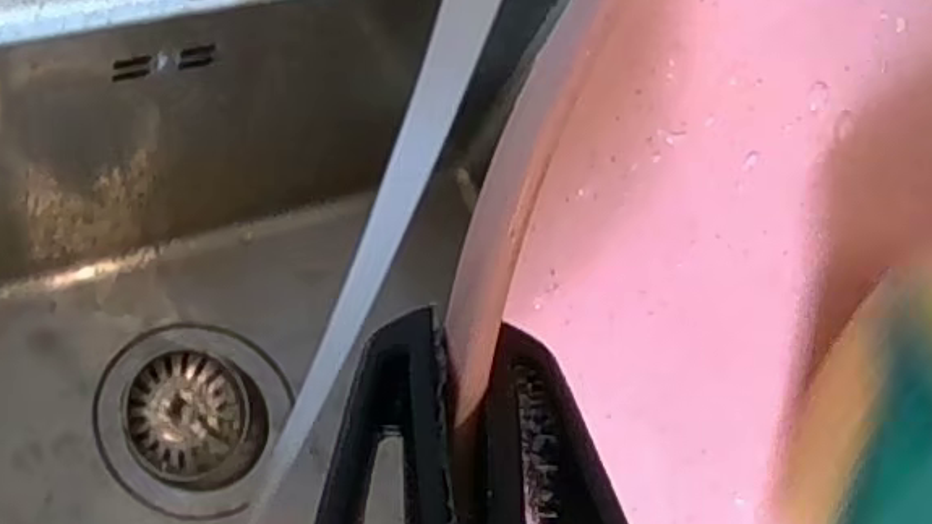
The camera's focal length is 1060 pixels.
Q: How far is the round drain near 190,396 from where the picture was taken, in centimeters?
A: 62.8
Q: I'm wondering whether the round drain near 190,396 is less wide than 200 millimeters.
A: yes
